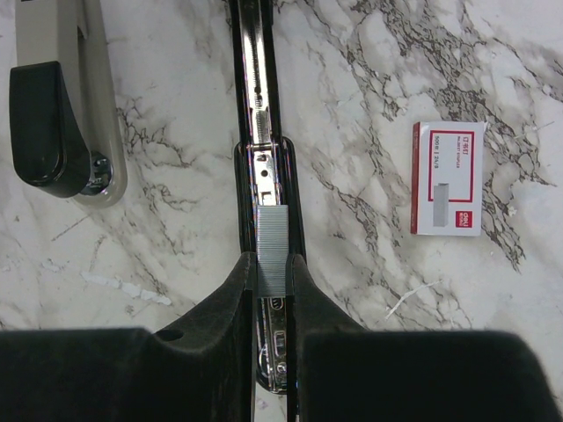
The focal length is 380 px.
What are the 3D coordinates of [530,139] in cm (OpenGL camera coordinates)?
(15.6, 4.5, -23.4)

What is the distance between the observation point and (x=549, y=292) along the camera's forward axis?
0.233m

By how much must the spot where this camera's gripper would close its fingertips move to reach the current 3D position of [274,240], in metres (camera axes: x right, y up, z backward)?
(-0.001, 0.009, 0.011)

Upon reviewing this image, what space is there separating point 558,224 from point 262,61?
0.679 ft

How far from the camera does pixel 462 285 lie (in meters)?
0.235

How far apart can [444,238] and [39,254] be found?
0.850 feet

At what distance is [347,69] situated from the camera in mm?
239

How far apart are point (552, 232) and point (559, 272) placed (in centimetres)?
2.5

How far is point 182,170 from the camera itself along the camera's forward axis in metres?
0.244

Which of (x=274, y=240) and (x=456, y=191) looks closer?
(x=274, y=240)

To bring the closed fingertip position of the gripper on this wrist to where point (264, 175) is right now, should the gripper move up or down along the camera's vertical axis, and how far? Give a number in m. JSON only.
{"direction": "up", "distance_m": 0.040}

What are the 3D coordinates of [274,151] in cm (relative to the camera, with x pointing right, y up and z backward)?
(-0.4, 3.3, -21.5)

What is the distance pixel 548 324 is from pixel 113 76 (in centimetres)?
31.8

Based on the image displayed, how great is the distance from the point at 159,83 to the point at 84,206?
92mm

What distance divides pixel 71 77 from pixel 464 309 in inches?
10.41

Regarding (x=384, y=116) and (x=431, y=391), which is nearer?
(x=431, y=391)

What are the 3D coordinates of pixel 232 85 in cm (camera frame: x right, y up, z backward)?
(-3.1, 7.9, -24.3)

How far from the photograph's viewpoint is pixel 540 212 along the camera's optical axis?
23.4 centimetres

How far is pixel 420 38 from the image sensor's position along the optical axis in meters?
0.237

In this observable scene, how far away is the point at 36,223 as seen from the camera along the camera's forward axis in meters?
0.248

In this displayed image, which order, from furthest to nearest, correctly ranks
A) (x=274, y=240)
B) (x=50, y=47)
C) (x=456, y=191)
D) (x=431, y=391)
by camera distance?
(x=456, y=191), (x=50, y=47), (x=274, y=240), (x=431, y=391)

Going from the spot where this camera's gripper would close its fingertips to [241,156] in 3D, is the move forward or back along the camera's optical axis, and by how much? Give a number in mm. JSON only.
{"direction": "forward", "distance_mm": 76}

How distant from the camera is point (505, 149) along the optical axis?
235mm

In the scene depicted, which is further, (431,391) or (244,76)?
(244,76)

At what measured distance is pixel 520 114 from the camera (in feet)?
0.769

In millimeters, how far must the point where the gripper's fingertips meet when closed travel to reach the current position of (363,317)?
114

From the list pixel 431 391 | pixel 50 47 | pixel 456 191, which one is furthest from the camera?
pixel 456 191
